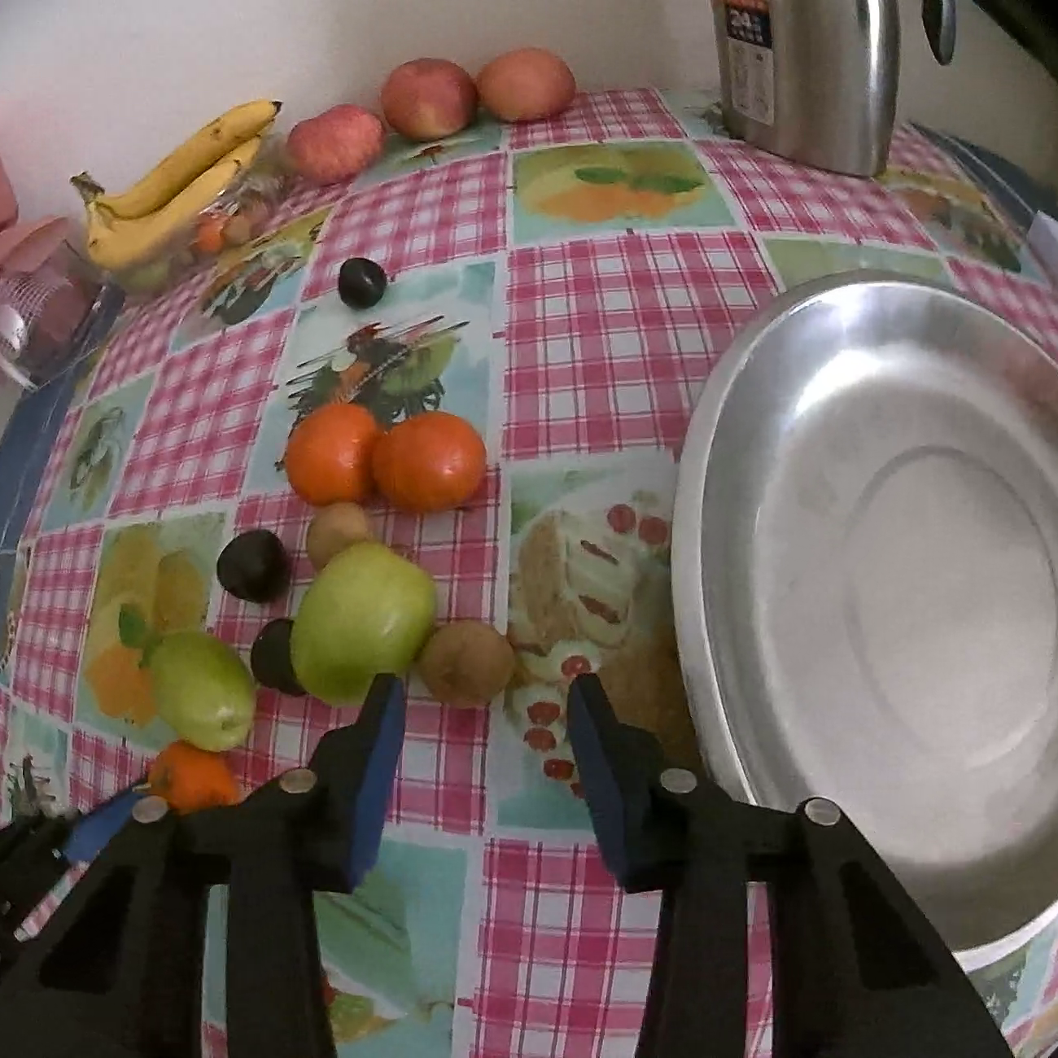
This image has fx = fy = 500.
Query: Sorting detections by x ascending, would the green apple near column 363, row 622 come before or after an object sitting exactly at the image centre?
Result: Before.
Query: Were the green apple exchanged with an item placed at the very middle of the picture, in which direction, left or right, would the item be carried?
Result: Left.
